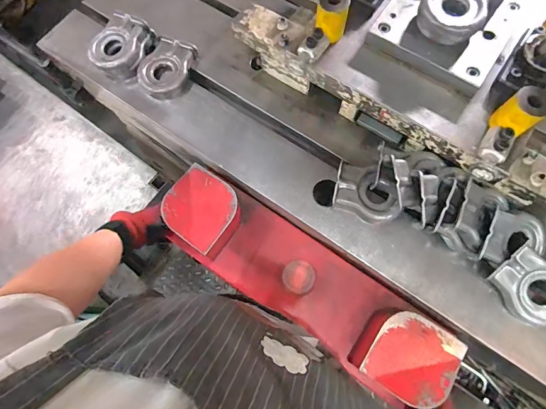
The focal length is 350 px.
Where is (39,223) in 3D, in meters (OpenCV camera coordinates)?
(-0.696, 0.052, 1.051)

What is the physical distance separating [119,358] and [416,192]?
0.478 m

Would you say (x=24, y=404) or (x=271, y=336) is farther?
(x=271, y=336)

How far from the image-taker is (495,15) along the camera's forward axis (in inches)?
22.70

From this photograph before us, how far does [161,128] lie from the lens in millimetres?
690

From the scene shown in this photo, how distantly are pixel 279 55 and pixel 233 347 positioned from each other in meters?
0.517

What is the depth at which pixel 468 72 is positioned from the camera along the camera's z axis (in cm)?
55.0

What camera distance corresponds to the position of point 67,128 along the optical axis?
3.649 ft

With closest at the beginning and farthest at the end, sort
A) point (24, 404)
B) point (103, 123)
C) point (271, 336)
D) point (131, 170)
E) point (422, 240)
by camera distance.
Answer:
1. point (24, 404)
2. point (271, 336)
3. point (422, 240)
4. point (131, 170)
5. point (103, 123)

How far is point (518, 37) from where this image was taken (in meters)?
0.567

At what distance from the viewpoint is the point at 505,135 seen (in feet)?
1.646

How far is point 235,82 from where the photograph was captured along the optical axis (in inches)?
27.56

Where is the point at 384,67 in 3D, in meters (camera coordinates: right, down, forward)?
(0.192, -0.238, 0.588)

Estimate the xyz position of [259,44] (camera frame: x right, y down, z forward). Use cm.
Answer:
(-2.5, -29.8, 63.2)

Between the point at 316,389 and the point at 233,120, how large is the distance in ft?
1.665

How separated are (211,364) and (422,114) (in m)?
0.494

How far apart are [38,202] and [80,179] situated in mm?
149

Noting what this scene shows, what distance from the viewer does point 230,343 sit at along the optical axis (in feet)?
0.944

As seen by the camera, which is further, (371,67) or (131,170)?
(131,170)

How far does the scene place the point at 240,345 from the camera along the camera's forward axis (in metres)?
0.290

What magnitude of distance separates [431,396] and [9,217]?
117.8 cm

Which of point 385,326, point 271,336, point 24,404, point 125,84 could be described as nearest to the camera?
point 24,404

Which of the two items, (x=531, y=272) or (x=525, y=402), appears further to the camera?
(x=525, y=402)
